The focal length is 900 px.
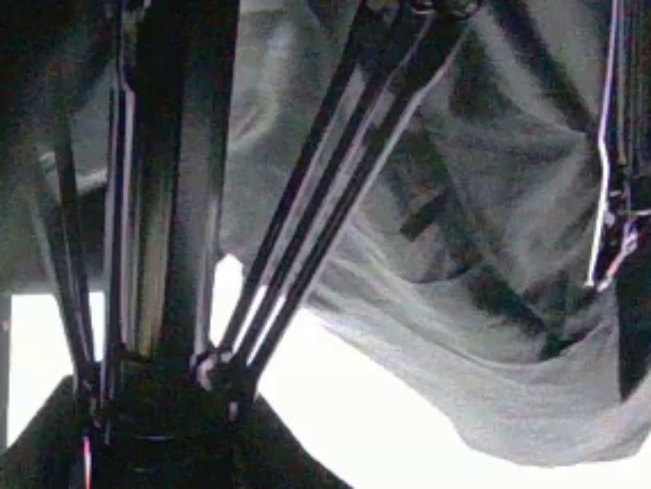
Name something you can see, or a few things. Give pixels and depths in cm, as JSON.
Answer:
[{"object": "slim shaft", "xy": [170, 92], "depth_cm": 11.2}]

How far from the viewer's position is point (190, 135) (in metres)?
0.12

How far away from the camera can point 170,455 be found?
0.12m

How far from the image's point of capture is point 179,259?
0.393 ft

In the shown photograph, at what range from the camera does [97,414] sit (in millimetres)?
120

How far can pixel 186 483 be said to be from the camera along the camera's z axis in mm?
126

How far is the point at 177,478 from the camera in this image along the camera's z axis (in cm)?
12.5

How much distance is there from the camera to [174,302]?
0.398 feet

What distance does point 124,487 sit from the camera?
122 millimetres

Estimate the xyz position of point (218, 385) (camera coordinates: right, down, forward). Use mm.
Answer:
(-16, 20, 127)
